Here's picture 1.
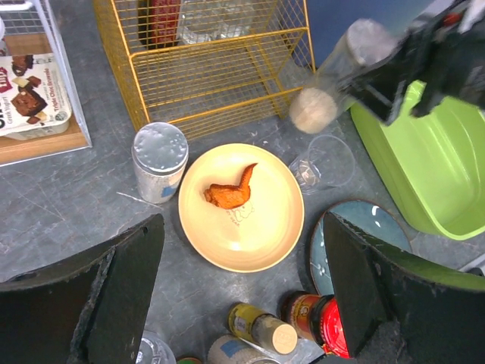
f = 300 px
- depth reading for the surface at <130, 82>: 36.4 cm
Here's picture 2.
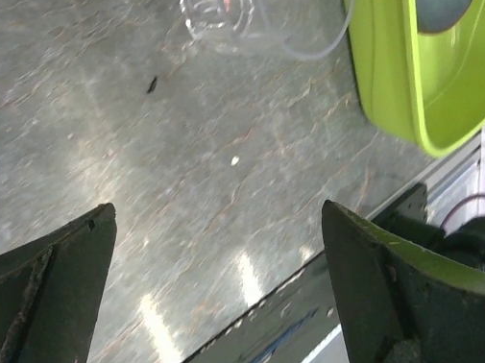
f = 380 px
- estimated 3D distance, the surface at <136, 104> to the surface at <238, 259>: 17.0 cm
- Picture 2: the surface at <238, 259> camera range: 34.6 cm
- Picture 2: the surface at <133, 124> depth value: 25.2 cm
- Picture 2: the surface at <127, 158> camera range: 25.5 cm
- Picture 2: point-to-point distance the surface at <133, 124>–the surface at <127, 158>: 2.4 cm
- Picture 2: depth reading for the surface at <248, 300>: 36.8 cm
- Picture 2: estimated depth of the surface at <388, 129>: 40.1 cm
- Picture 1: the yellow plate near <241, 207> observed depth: 47.3 cm
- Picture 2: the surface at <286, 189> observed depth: 36.9 cm
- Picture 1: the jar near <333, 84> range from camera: 34.1 cm
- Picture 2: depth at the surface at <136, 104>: 25.1 cm
